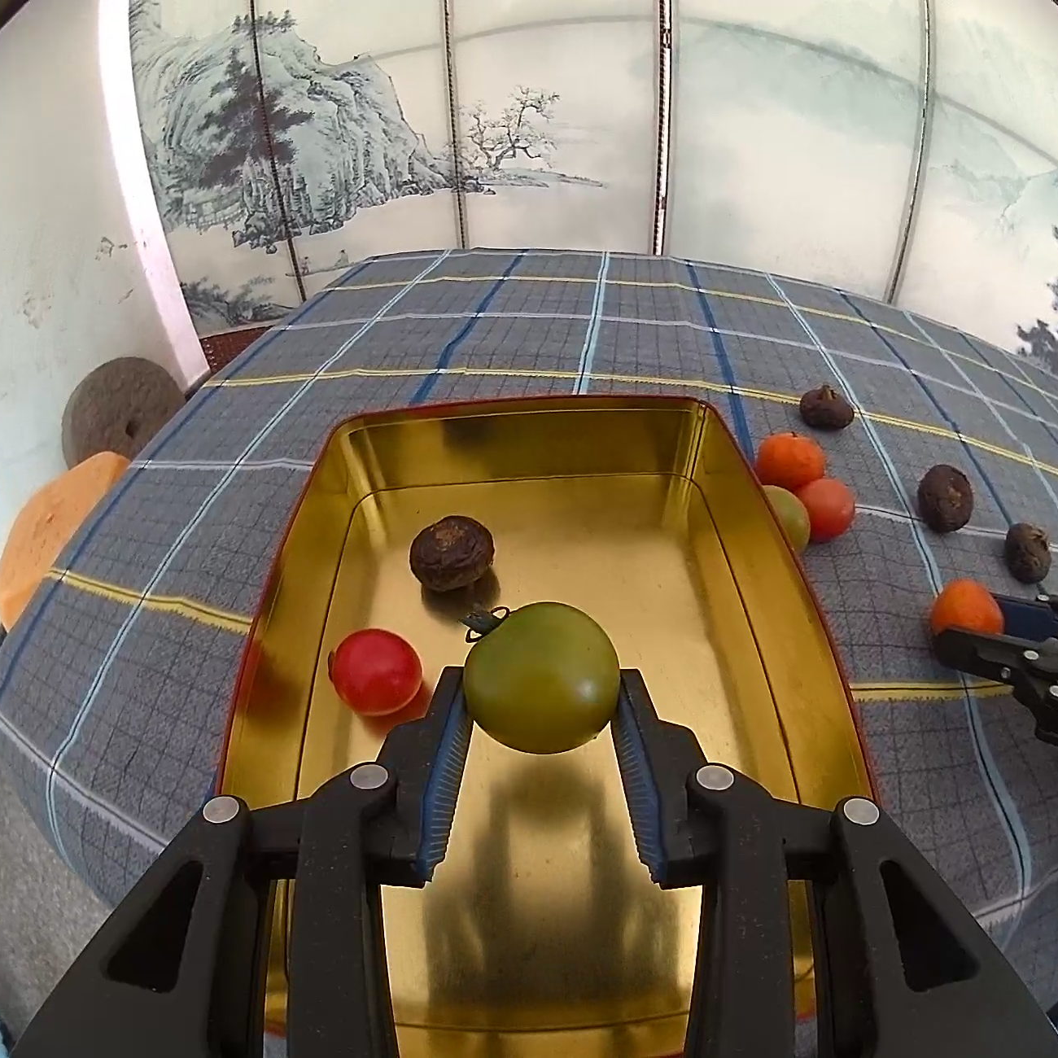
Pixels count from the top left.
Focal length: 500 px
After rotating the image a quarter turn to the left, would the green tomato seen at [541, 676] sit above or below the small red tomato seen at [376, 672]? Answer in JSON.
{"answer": "above"}

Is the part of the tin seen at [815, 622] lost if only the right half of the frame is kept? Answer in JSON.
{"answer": "no"}

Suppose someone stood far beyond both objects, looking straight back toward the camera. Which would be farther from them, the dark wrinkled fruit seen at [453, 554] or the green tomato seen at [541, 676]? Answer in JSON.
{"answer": "the green tomato"}

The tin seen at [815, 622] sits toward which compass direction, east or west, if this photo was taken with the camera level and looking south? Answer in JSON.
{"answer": "west"}

